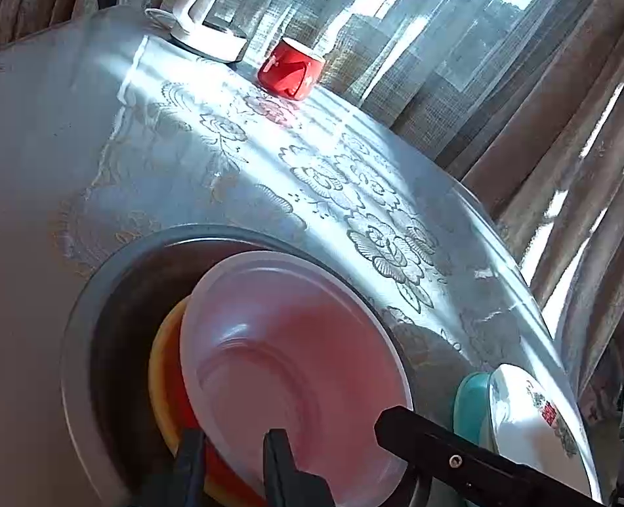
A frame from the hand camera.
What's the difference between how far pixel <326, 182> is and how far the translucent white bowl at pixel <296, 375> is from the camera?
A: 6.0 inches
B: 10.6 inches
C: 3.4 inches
B
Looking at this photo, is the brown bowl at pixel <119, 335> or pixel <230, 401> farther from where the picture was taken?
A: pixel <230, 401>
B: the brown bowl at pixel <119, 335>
A
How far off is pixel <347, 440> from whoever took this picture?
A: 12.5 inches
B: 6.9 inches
B
